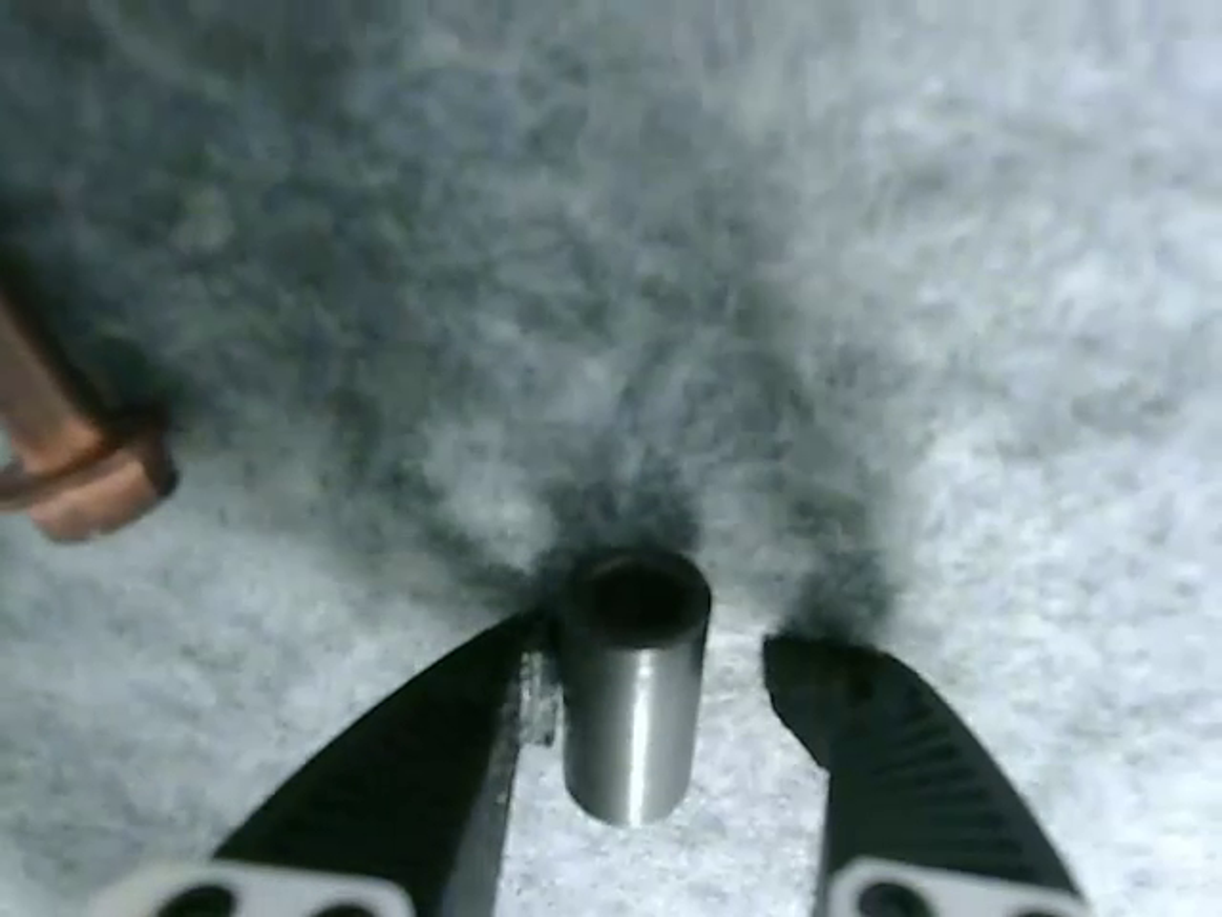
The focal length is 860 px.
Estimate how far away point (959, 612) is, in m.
0.098
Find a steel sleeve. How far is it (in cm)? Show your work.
Position in the image: (631, 709)
Endpoints: (559, 679), (700, 696)
Size in the image = sqrt((700 - 559)^2 + (696 - 679)^2) = 142 px
Actual size: about 1.7 cm
Depth = focal length * actual size / size in the image = 860 * 1.7 / 142 = 10.3 cm
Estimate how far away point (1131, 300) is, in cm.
7.2
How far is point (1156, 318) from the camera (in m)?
0.073
